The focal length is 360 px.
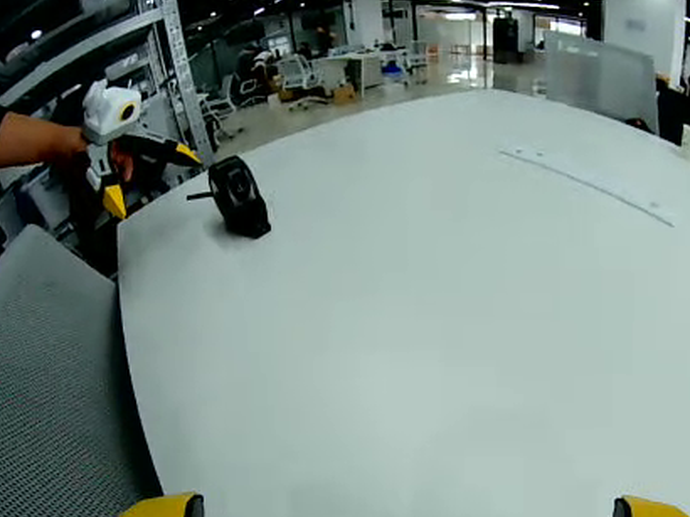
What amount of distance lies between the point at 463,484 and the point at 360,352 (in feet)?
0.367

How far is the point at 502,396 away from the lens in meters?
0.186

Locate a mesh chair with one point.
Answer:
(9, 433)

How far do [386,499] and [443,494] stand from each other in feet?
0.100

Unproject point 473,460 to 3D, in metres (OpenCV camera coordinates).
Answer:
(0.067, 0.108, 0.160)

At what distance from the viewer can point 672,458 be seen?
117 millimetres

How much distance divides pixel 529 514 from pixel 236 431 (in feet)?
0.598

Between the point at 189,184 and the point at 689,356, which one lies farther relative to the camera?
the point at 189,184

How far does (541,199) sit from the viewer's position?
355 millimetres

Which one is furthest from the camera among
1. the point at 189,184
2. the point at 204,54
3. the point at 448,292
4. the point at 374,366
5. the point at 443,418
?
the point at 204,54

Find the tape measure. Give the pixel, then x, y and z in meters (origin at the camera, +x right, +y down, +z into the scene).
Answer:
(239, 197), at (-0.124, -0.073, 0.404)

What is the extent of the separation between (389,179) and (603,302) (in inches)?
11.48

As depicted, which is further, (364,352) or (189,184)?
(189,184)

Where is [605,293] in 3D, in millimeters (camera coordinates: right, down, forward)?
(207, 21, 230)

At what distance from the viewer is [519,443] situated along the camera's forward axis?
0.160 meters

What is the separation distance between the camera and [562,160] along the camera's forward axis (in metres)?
0.435

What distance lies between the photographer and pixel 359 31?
199.44 inches

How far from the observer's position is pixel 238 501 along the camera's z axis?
0.165 meters

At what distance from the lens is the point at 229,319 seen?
292 millimetres
